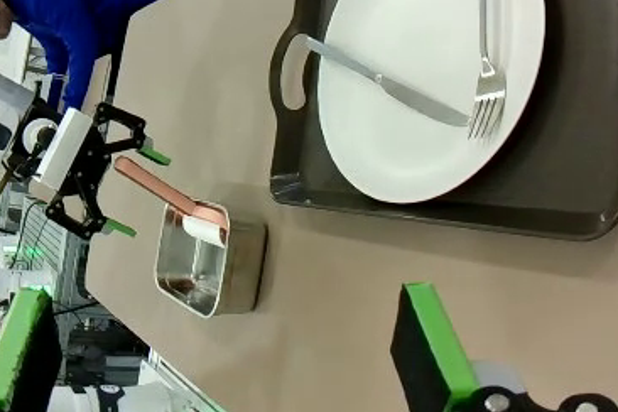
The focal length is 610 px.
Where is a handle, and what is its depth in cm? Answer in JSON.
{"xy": [125, 166], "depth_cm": 67.6}
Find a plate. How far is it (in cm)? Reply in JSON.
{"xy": [402, 19], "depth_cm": 53.3}
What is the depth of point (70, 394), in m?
1.05
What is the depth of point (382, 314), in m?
0.50
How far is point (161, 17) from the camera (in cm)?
112.1
